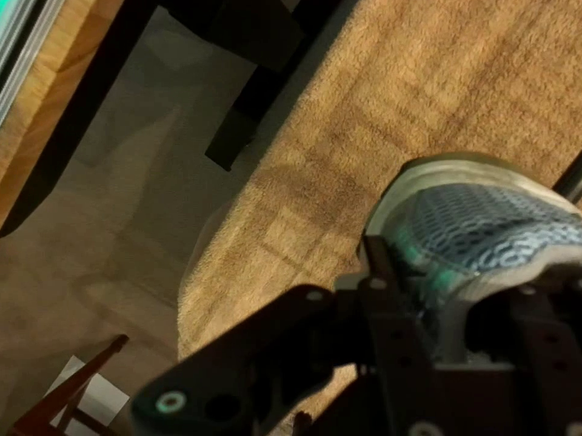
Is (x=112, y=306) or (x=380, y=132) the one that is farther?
(x=112, y=306)

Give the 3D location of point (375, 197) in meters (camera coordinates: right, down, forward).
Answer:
(0.074, -0.018, 0.384)

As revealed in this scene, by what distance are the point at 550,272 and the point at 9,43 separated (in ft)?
1.077

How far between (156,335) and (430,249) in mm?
1550

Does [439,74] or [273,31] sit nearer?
[439,74]

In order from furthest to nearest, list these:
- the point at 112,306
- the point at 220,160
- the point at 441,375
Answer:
1. the point at 112,306
2. the point at 220,160
3. the point at 441,375

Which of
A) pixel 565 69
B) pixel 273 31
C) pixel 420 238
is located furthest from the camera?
pixel 273 31

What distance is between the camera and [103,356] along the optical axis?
1476 millimetres

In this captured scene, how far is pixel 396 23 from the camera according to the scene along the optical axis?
1.128 ft

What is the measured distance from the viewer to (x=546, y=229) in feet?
0.431

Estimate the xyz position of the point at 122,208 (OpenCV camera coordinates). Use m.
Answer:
(-0.537, -0.032, 1.450)

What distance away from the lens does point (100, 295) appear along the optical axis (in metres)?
1.560

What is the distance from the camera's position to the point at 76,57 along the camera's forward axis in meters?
0.329

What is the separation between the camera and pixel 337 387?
1.406ft

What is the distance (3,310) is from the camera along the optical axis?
1.649m

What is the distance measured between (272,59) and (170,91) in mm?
566

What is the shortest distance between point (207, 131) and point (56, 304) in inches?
33.45

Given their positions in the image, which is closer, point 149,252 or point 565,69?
point 565,69

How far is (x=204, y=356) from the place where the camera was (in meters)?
0.097

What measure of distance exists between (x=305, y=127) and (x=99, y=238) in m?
1.298

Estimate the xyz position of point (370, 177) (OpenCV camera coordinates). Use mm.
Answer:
(69, -35, 380)

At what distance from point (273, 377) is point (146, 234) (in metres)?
1.431

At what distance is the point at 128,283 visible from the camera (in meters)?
1.523
